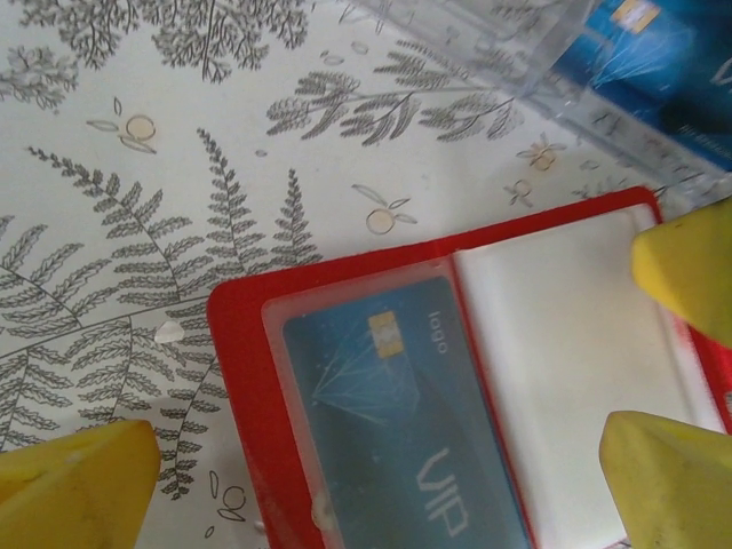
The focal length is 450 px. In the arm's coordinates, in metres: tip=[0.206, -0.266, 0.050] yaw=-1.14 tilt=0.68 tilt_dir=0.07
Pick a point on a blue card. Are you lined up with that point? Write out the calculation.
Blue card: pixel (402, 435)
Going straight down, the gripper lands at: (361, 428)
Gap right in the picture ≈ 0.011 m
Gap up in the picture ≈ -0.003 m
Picture right, in the arm's axes = (cos(yaw), sin(yaw)) = (cos(-1.14), sin(-1.14)) = (0.418, -0.909)
Picture up, in the arm's axes = (-sin(yaw), cos(yaw)) = (0.909, 0.418)
Move = gap right * picture right + gap up * picture up = 0.011 * (0.418, -0.909) + (-0.003) * (0.909, 0.418) = (0.002, -0.011) m
Target = tip + move = (0.206, -0.266) + (0.002, -0.011) = (0.208, -0.277) m
Distance to move = sqrt(0.002^2 + (-0.011)^2) = 0.011 m
Lined up (within 0.02 m)? 0.011 < 0.02, so yes
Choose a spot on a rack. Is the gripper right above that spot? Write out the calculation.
Rack: pixel (538, 58)
Going straight down, the gripper lands at: (361, 428)
Gap right in the picture ≈ 0.071 m
Gap up in the picture ≈ 0.121 m
Picture right, in the arm's axes = (cos(yaw), sin(yaw)) = (cos(-1.14), sin(-1.14)) = (0.418, -0.909)
Picture up, in the arm's axes = (-sin(yaw), cos(yaw)) = (0.909, 0.418)
Move = gap right * picture right + gap up * picture up = 0.071 * (0.418, -0.909) + 0.121 * (0.909, 0.418) = (0.140, -0.014) m
Target = tip + move = (0.206, -0.266) + (0.140, -0.014) = (0.346, -0.280) m
Distance to move = sqrt(0.140^2 + (-0.014)^2) = 0.141 m
Lined up (within 0.02 m)? 0.141 >= 0.02, so no
